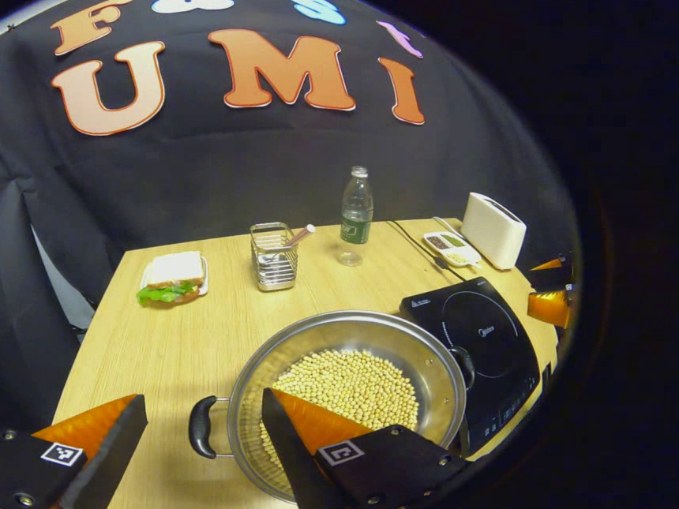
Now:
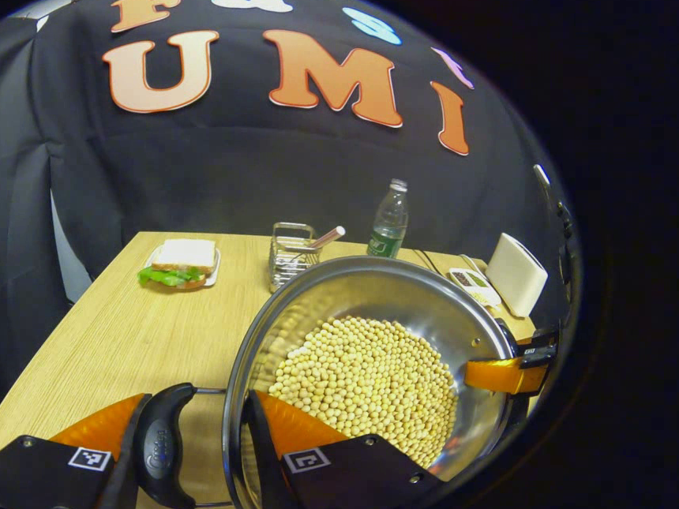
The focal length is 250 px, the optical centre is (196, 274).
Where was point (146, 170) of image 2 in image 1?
[119, 190]
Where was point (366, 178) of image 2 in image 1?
[330, 163]
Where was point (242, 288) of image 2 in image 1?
[233, 290]
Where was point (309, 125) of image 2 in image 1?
[267, 122]
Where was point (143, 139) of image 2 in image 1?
[109, 161]
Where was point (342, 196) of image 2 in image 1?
[310, 183]
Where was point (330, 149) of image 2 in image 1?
[291, 142]
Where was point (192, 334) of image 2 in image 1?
[198, 343]
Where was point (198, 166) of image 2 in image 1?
[168, 180]
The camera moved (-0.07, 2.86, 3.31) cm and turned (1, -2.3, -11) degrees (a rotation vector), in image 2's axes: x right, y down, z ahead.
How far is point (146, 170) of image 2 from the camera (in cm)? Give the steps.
Match in image 1: (119, 190)
Lens distortion: too large to triangulate
Estimated depth ≈ 53.3 cm
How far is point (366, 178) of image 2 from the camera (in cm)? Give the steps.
Match in image 1: (330, 163)
Lens distortion: too large to triangulate
Estimated depth ≈ 44.0 cm
